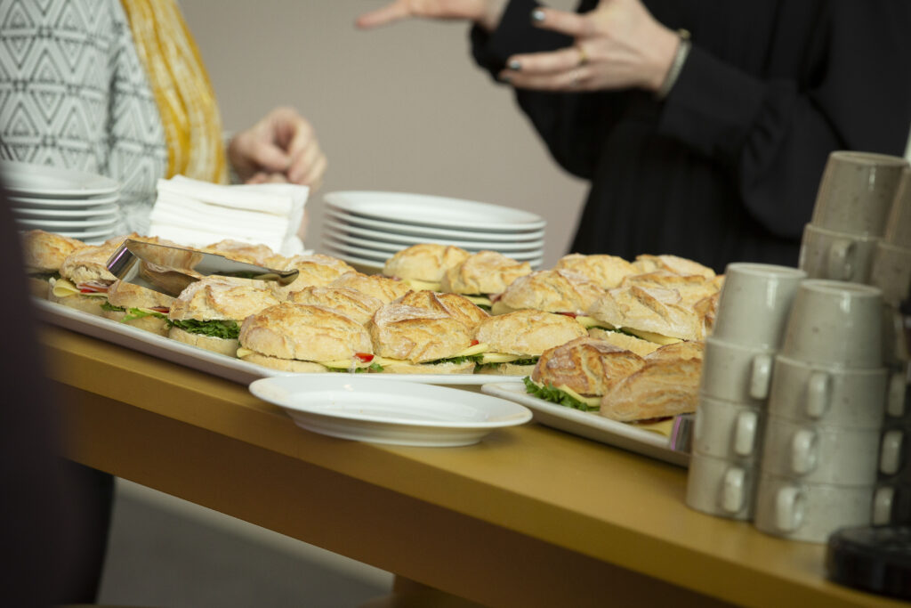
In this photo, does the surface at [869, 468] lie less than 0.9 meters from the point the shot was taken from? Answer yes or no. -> no
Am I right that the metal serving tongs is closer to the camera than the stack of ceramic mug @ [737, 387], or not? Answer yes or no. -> no
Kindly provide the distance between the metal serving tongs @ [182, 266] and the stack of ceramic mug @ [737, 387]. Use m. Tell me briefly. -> They're about 0.67 meters apart.
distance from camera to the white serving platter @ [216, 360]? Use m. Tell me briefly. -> I'd estimate 1.44 meters.
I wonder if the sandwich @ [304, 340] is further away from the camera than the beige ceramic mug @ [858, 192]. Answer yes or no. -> yes
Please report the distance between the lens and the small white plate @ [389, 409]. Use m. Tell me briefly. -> 1.35 meters, roughly.
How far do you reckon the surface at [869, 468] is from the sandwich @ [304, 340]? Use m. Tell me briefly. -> I'd say 0.54 meters.
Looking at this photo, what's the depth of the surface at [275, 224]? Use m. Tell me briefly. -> Approximately 2.09 meters.
